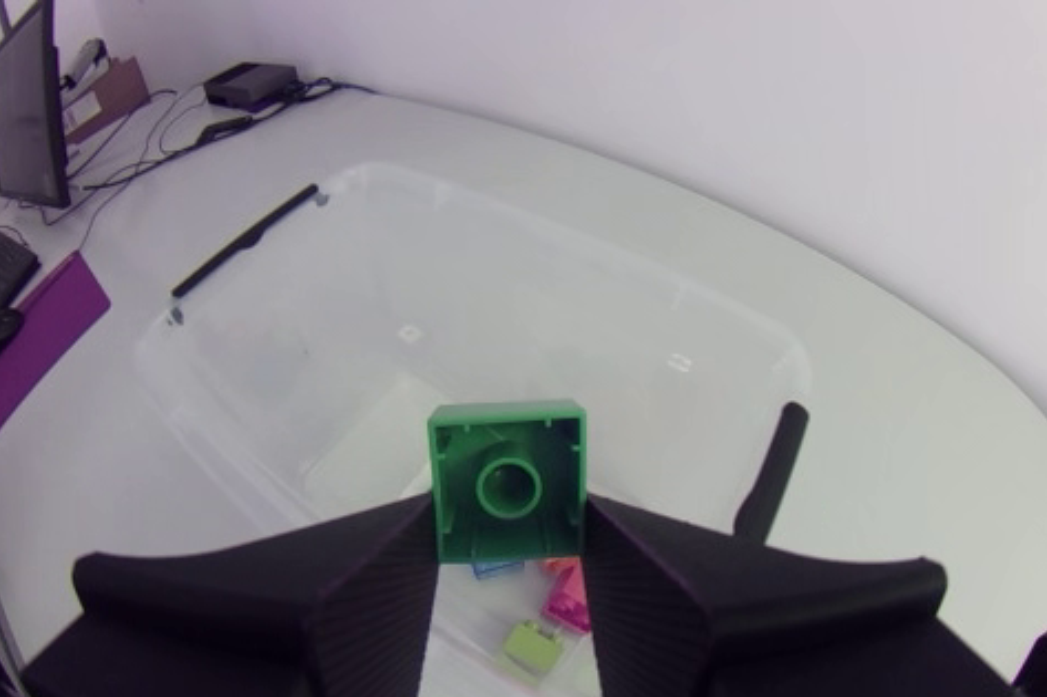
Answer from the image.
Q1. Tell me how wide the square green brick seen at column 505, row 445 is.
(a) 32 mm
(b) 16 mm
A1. a

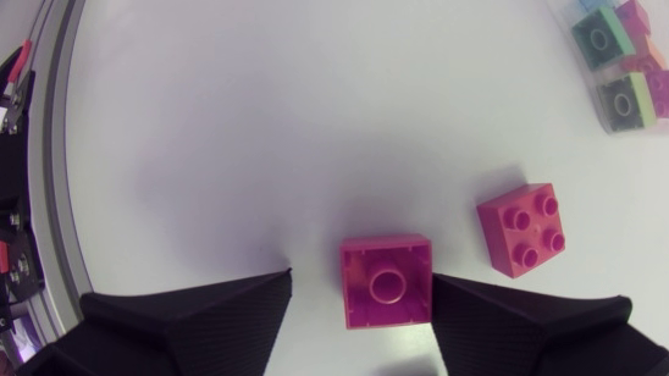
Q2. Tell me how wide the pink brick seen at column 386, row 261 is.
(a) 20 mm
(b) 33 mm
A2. b

